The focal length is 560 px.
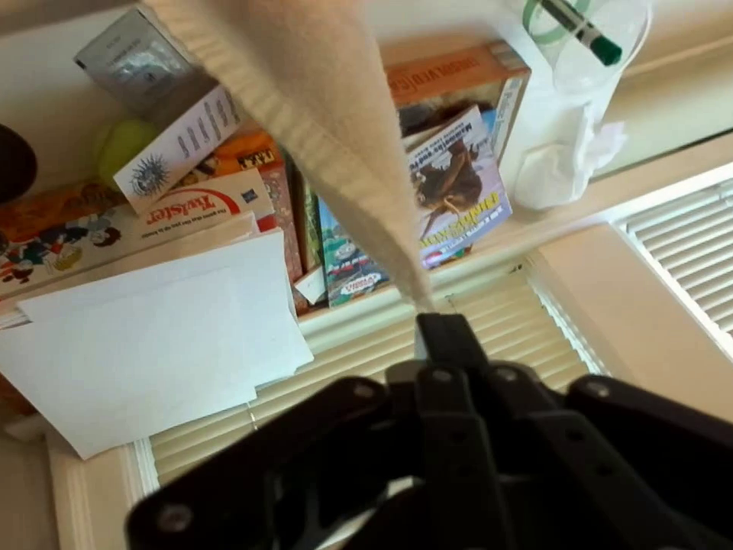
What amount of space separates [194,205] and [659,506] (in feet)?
1.460

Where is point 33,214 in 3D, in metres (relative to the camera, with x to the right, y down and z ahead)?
(-0.281, -0.051, 0.461)

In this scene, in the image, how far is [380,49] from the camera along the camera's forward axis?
523mm

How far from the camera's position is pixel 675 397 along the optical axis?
71.0 centimetres

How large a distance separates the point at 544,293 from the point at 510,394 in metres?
0.717

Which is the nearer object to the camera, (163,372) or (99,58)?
(99,58)

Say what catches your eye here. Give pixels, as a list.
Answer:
- cream-white towel [318, 98]

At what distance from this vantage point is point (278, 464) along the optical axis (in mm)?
97

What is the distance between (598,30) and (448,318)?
1.441 ft

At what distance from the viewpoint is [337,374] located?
0.730 metres

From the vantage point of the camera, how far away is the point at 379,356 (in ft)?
2.449

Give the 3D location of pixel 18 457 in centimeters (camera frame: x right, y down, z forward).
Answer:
(-42.4, 22.2, 66.5)

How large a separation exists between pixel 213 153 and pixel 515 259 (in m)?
0.479

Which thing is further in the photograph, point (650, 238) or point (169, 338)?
point (650, 238)

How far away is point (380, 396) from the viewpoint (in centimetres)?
12.1

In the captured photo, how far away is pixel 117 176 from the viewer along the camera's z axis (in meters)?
0.426

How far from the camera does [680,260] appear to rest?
0.833 meters

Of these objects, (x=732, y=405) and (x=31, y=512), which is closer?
(x=31, y=512)
